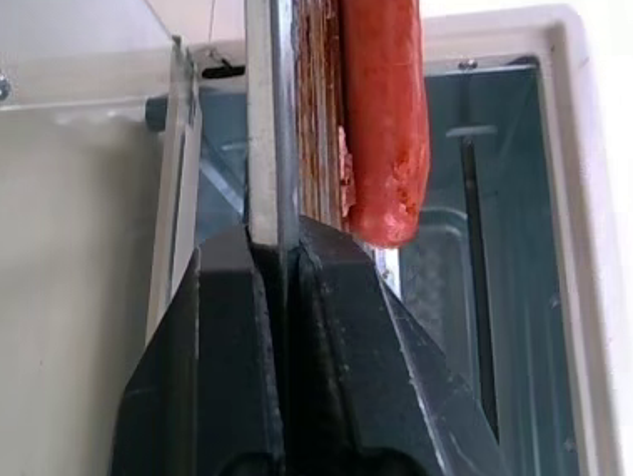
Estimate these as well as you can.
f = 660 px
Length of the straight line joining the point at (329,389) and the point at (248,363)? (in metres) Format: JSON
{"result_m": 0.008}
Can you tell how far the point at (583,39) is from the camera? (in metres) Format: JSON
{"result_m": 0.249}
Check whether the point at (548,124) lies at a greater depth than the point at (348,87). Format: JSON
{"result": true}
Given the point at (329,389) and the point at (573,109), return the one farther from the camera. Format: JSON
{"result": "point at (573,109)"}
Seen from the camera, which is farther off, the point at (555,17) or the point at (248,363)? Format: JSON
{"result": "point at (555,17)"}
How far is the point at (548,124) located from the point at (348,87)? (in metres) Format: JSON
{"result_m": 0.127}
